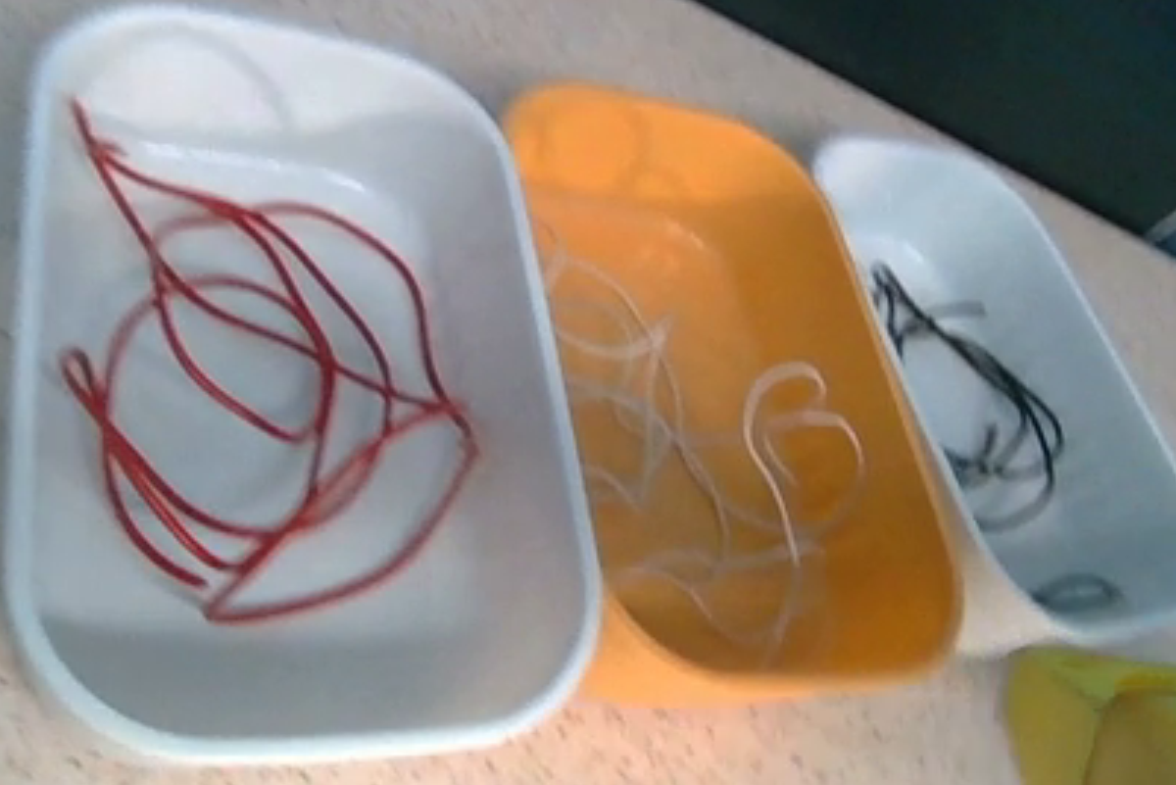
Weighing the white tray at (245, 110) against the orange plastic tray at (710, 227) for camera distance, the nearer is the white tray.
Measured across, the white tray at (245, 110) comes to 16.2 centimeters.
